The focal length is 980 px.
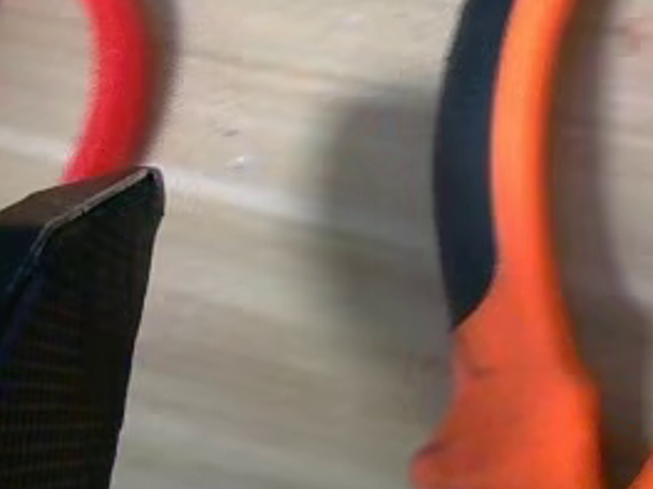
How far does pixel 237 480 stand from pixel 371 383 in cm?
2.1

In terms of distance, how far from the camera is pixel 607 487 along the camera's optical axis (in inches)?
4.57

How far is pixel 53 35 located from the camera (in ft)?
0.489

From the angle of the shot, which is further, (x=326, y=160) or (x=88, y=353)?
(x=326, y=160)

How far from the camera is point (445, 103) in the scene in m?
0.124

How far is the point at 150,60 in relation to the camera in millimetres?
143

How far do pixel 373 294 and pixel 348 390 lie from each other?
0.50 inches

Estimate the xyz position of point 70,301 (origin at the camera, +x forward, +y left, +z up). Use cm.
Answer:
(7.9, 2.0, -0.4)

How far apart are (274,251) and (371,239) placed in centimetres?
1.3

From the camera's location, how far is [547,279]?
4.53 inches

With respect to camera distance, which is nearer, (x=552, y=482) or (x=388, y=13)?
(x=552, y=482)

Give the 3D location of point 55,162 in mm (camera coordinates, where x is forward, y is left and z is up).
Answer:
(145, 39, 12)

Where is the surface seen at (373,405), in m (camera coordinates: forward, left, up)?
(0.125, -0.006, -0.020)

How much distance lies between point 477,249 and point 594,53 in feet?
0.112

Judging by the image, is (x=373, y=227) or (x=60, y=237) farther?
(x=373, y=227)

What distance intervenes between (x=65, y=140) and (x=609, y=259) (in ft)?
0.260

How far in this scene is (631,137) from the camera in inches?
4.89

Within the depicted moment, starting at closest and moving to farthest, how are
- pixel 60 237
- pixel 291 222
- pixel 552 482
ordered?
pixel 60 237 < pixel 552 482 < pixel 291 222

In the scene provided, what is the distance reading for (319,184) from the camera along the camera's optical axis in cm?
13.4

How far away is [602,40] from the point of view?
0.129 m

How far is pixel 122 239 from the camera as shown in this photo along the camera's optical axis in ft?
0.302

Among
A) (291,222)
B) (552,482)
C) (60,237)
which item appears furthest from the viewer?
(291,222)
